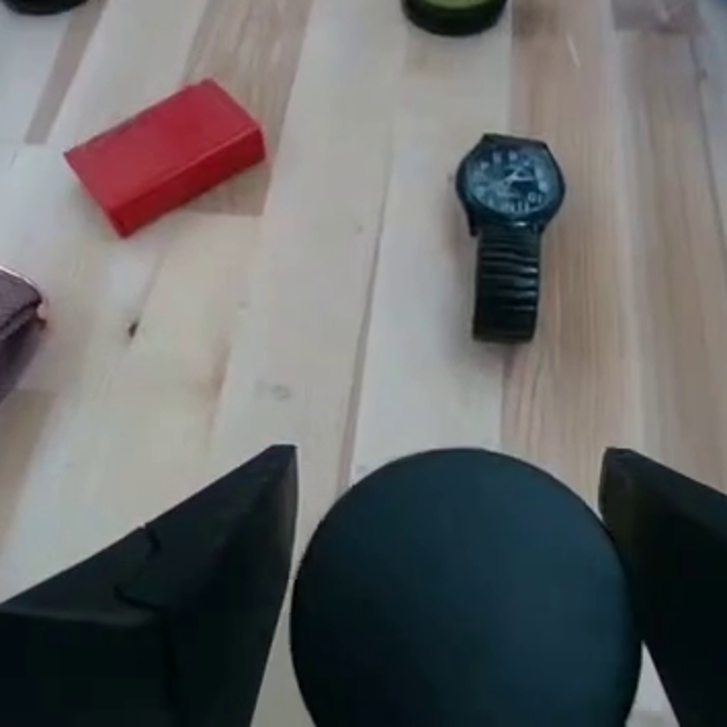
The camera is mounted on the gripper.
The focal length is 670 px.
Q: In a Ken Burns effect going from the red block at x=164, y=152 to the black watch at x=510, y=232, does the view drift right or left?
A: Right.
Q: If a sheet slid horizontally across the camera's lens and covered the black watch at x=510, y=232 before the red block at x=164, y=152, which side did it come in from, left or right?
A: Right.
